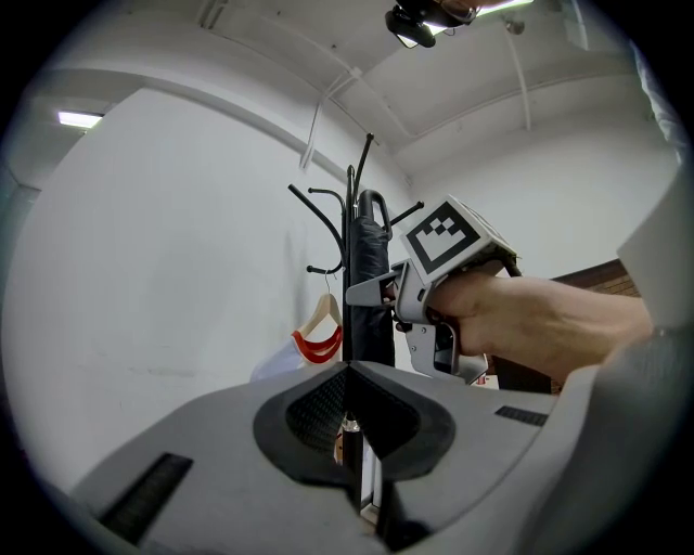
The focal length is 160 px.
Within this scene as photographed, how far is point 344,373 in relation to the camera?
0.309 feet

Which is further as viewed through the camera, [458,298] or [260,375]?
[260,375]

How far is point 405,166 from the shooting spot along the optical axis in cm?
202.6

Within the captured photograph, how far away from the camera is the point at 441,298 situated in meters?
0.131

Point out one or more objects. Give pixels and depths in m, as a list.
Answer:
- umbrella [369, 261]: 0.242 m

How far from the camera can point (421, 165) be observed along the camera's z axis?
6.522 ft

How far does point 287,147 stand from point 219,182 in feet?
1.663

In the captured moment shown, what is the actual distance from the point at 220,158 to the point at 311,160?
56.6cm

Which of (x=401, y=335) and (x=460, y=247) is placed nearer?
(x=460, y=247)

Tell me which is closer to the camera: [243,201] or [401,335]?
[243,201]

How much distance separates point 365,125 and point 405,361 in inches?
98.25

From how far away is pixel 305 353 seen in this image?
286 millimetres

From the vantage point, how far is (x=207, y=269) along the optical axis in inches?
16.42

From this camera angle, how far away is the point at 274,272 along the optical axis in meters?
0.581

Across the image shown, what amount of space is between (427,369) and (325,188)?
1037mm

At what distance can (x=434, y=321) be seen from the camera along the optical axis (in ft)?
0.457

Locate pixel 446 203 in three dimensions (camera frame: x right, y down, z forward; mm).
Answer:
(89, -67, 129)

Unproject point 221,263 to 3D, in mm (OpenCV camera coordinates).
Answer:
(-410, -41, 452)
